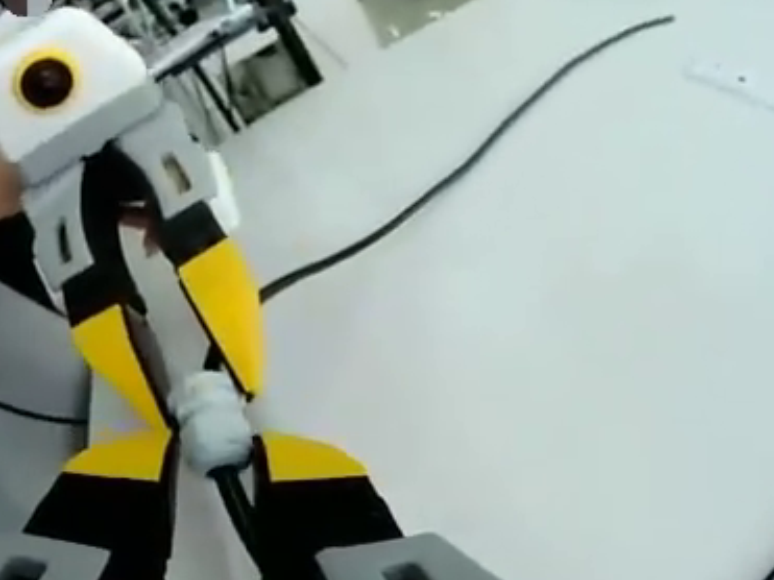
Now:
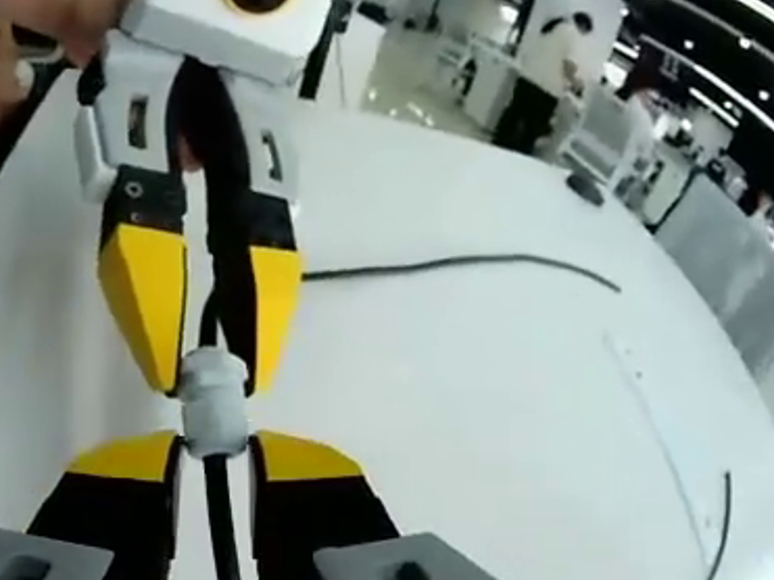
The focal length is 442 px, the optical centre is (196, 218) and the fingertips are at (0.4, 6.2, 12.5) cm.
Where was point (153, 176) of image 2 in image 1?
[83, 274]
